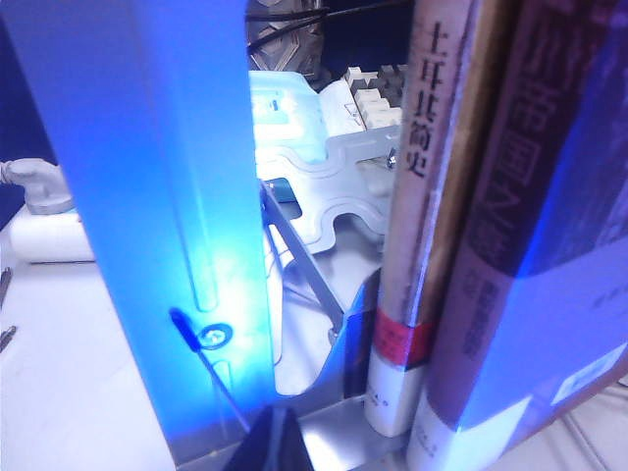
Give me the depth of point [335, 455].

17.4 cm

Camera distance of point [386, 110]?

36.2 cm

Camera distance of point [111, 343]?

25.5 cm

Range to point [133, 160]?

8.3 cm

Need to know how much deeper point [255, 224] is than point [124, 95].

2.8 cm

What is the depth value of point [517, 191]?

9.1 cm

